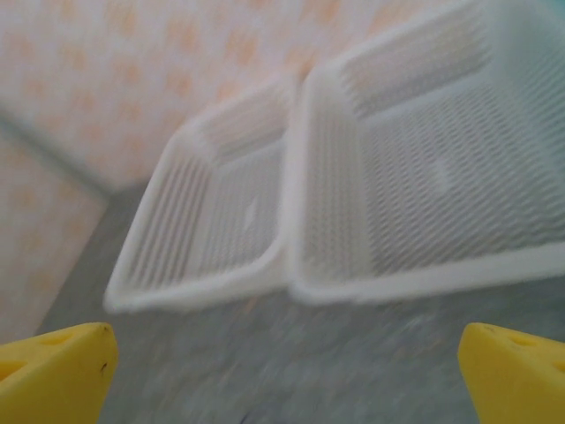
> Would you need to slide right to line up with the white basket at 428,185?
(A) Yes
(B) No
A
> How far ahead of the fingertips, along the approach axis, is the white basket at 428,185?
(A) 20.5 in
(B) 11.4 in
B
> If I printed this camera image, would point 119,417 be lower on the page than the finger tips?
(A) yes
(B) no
A
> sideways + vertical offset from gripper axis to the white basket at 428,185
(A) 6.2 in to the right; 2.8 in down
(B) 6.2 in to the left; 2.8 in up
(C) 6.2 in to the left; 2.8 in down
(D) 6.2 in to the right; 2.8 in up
A
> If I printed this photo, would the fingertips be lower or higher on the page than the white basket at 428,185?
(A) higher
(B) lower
B
